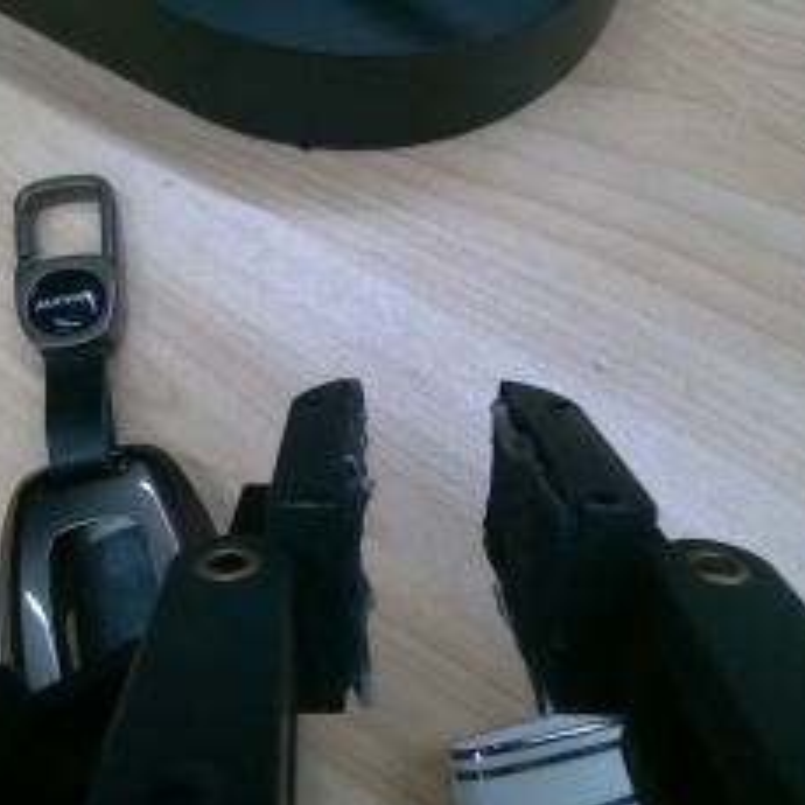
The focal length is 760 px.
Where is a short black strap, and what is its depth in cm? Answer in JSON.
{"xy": [82, 425], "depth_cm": 14.2}
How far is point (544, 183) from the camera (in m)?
0.179
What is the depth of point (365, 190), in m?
0.175
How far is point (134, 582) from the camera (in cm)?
13.2
